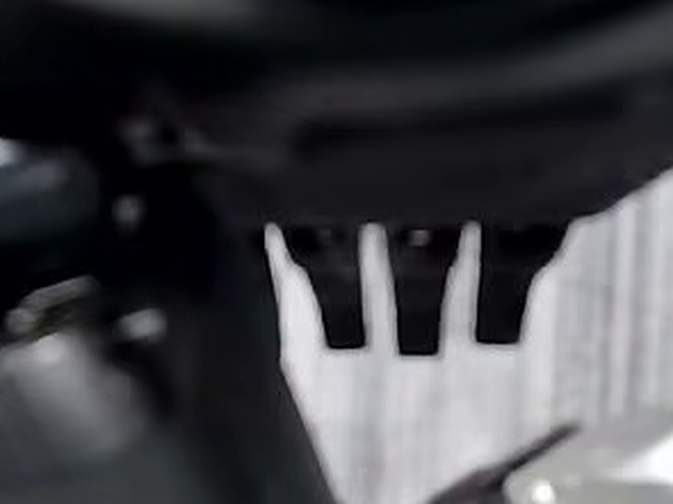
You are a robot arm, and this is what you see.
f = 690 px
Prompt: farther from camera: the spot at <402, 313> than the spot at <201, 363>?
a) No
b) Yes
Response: b

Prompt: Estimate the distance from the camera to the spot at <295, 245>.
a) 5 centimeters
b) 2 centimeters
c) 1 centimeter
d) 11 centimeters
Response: d

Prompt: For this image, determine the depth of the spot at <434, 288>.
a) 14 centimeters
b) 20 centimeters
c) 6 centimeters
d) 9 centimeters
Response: a

